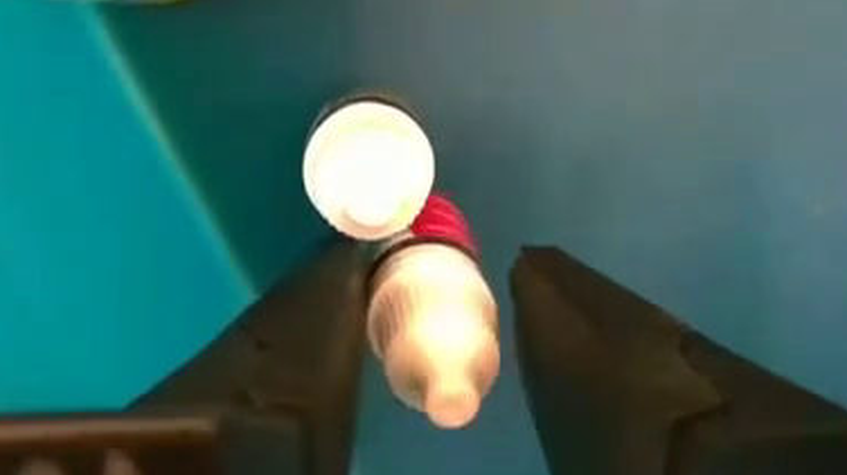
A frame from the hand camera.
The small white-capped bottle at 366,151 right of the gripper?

No.

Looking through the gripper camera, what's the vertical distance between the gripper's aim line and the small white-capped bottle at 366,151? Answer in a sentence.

To bring the jaws onto the small white-capped bottle at 366,151 vertically in the wrist view, the gripper should travel 23 millimetres up.

